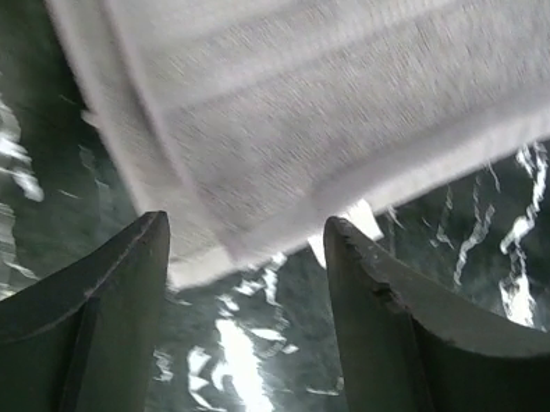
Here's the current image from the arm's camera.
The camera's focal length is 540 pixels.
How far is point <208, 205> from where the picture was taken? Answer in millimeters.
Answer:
around 216 millimeters
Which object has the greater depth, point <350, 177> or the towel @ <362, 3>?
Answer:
point <350, 177>
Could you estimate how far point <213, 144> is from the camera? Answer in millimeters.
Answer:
around 207 millimeters
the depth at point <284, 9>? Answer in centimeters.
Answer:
around 20 centimeters
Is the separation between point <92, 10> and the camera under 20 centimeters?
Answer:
yep
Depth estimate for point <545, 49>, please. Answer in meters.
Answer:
around 0.25 meters
